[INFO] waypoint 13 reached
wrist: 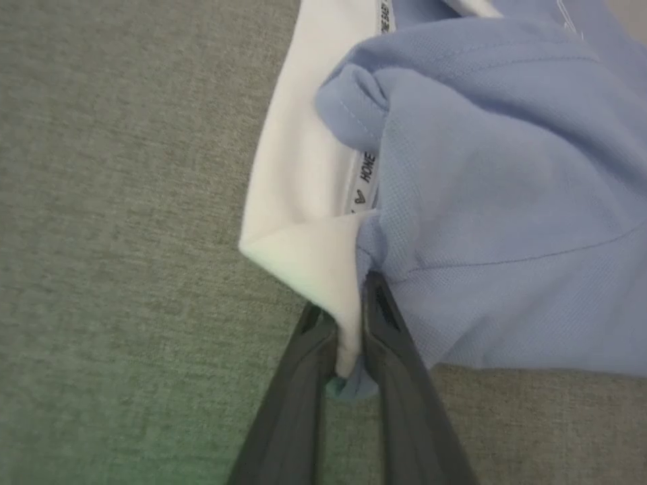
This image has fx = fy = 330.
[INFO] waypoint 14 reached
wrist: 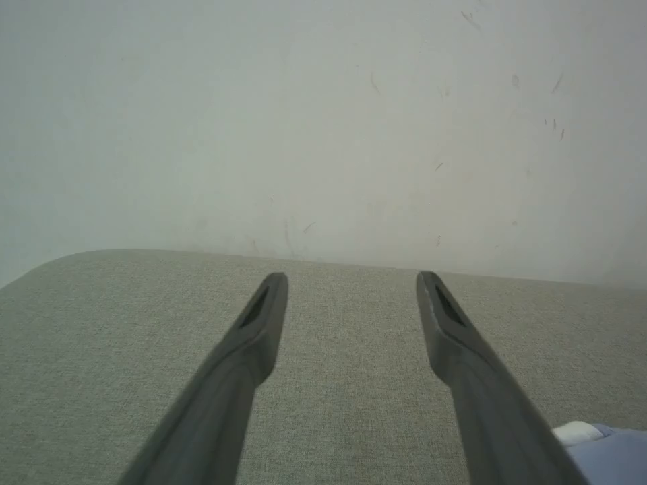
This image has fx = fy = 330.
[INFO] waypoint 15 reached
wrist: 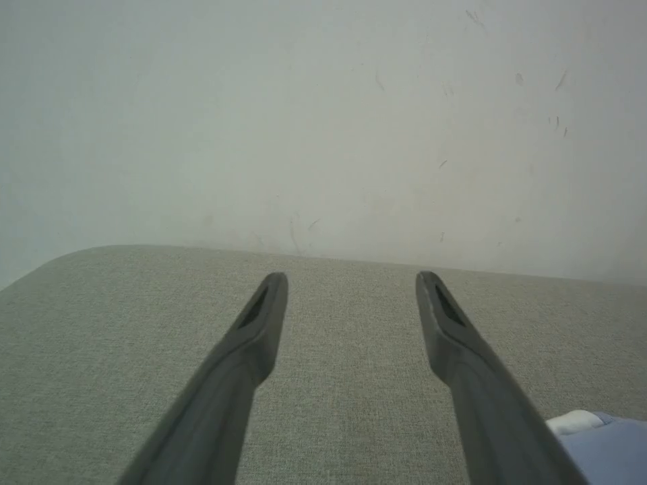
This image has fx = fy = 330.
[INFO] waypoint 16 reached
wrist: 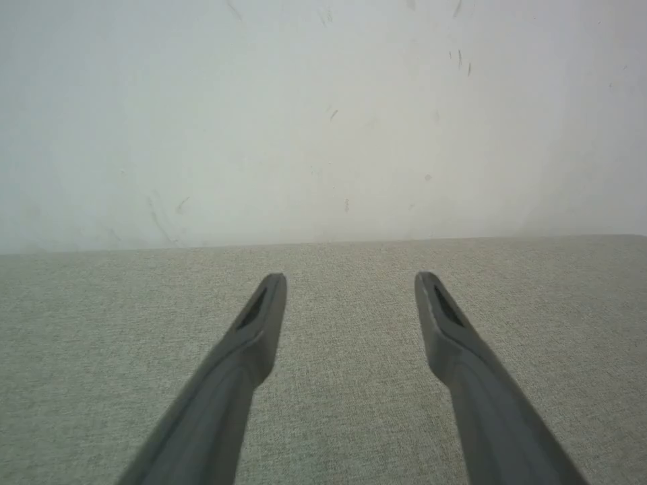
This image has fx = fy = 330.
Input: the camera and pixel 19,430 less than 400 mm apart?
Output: Yep
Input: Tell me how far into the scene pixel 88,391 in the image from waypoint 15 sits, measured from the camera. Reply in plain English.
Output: Roughly 254 mm from the viewpoint.
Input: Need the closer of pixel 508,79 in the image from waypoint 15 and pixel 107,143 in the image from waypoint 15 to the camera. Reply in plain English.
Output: The nearer one is pixel 508,79 in the image from waypoint 15.
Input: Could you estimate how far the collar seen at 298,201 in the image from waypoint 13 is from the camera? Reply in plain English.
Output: The collar seen at 298,201 in the image from waypoint 13 sits about 106 mm away.
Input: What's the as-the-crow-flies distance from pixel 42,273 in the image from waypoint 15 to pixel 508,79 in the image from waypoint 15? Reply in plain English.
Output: Around 659 mm, point to point.
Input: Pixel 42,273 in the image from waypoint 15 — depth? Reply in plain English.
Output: 423 mm from the camera.
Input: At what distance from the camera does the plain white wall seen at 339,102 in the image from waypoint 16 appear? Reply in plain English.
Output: I'd say 427 mm.
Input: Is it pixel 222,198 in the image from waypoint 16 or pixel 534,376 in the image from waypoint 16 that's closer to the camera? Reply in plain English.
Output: Pixel 534,376 in the image from waypoint 16 sits closer.
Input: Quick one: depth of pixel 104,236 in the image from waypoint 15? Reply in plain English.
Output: Roughly 645 mm from the viewpoint.
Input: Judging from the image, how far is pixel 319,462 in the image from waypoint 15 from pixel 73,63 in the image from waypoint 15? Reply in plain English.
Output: ~614 mm
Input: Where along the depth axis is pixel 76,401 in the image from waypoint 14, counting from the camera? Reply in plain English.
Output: Pixel 76,401 in the image from waypoint 14 sits about 248 mm away.
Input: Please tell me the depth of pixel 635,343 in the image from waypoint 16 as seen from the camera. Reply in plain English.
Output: 231 mm.
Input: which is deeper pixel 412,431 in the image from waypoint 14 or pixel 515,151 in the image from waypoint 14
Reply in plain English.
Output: Pixel 515,151 in the image from waypoint 14 is deeper.
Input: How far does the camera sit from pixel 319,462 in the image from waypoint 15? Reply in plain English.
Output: Depth: 206 mm.
